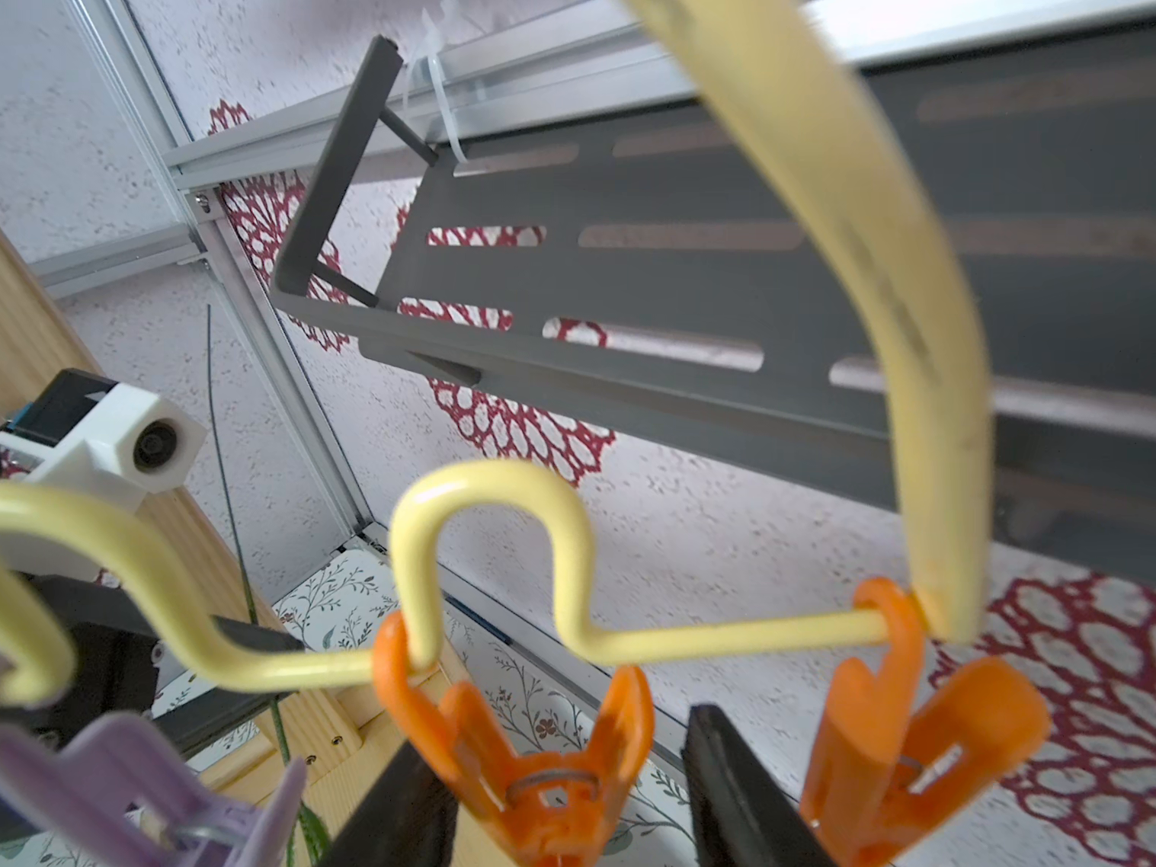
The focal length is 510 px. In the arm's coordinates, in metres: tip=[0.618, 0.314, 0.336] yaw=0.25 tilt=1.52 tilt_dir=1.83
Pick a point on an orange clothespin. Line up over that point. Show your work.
Orange clothespin: pixel (550, 836)
Spot straight below the gripper: (575, 736)
Offset right in the picture ≈ -0.006 m
Offset up in the picture ≈ -0.011 m
Picture right, in the arm's axes = (cos(yaw), sin(yaw)) = (cos(0.25), sin(0.25)) = (0.969, 0.247)
Picture up, in the arm's axes = (-sin(yaw), cos(yaw)) = (-0.247, 0.969)
Move = offset right × picture right + offset up × picture up = -0.006 × (0.969, 0.247) + (-0.011) × (-0.247, 0.969) = (-0.003, -0.012) m
Target = tip + move = (0.618, 0.314) + (-0.003, -0.012) = (0.615, 0.302) m
Distance to move = √((-0.003)² + (-0.012)²) = 0.012 m
Lined up already (within 0.02 m)? 0.012 < 0.02, so yes
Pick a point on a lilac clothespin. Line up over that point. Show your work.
Lilac clothespin: pixel (118, 766)
Spot straight below the gripper: (575, 736)
Offset right in the picture ≈ -0.075 m
Offset up in the picture ≈ -0.009 m
Picture right, in the arm's axes = (cos(yaw), sin(yaw)) = (cos(0.25), sin(0.25)) = (0.969, 0.247)
Picture up, in the arm's axes = (-sin(yaw), cos(yaw)) = (-0.247, 0.969)
Move = offset right × picture right + offset up × picture up = -0.075 × (0.969, 0.247) + (-0.009) × (-0.247, 0.969) = (-0.070, -0.027) m
Target = tip + move = (0.618, 0.314) + (-0.070, -0.027) = (0.548, 0.287) m
Distance to move = √((-0.070)² + (-0.027)²) = 0.075 m
Lined up already (within 0.02 m)? 0.075 ≥ 0.02, so no
